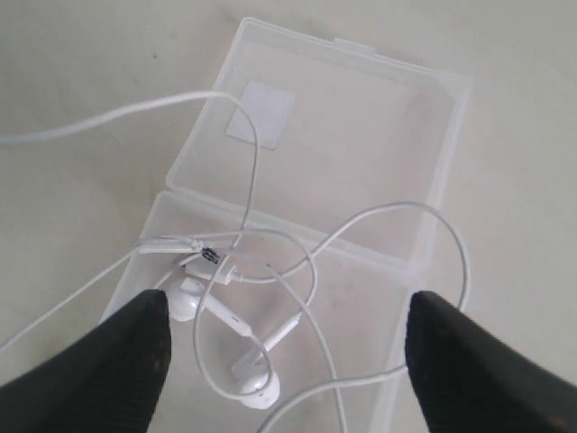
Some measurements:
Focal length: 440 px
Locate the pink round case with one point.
can't see any pink round case
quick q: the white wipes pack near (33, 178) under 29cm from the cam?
white wipes pack not found
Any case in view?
yep
